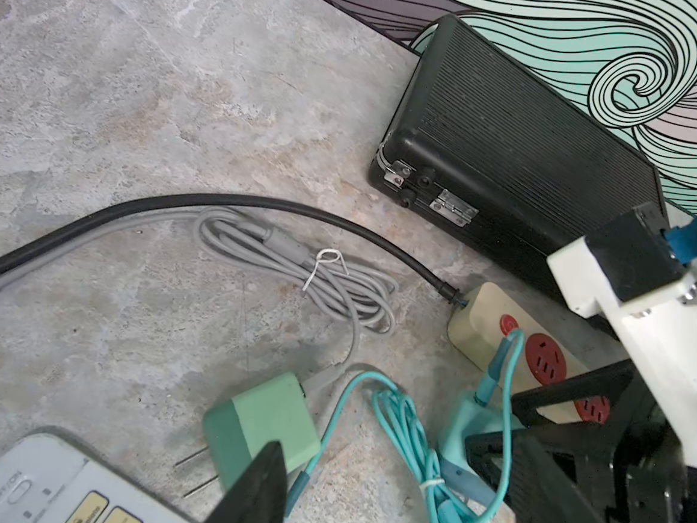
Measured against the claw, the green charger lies left.
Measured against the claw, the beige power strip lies right.
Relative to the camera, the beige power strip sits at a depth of 0.29m.
